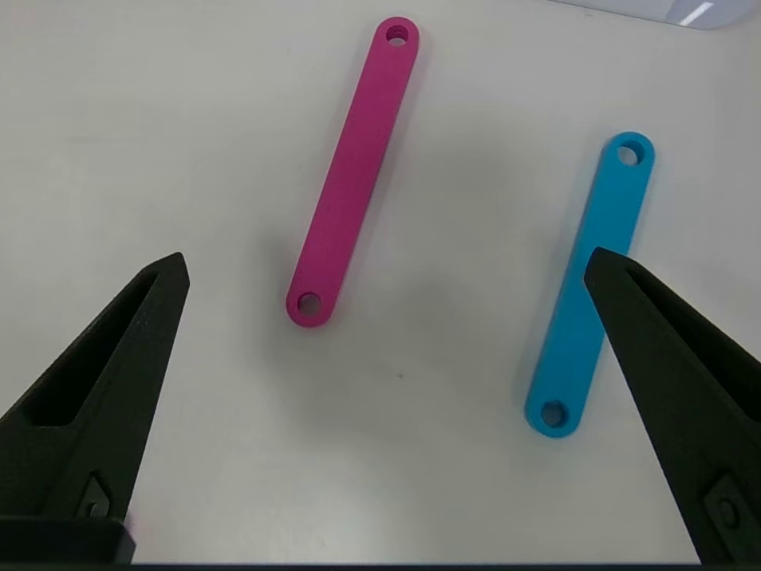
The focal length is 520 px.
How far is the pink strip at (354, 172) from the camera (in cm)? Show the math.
Real span ≈ 1.9 cm
Endpoints: (330, 164), (375, 179)
Span in the image = √((375 - 330)² + (179 - 164)²) = 47 px
Distance from the camera = focal length · real span / span in the image = 520 · 1.9 / 47 = 21.0 cm
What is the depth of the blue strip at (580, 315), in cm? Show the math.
Real span ≈ 11.7 cm
Endpoints: (546, 434), (634, 133)
Span in the image = √((634 - 546)² + (434 - 133)²) = 314 px
Distance from the camera = focal length · real span / span in the image = 520 · 11.7 / 314 = 19.4 cm
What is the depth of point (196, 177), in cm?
21.1
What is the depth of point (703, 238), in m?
0.196
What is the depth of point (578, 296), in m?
0.187
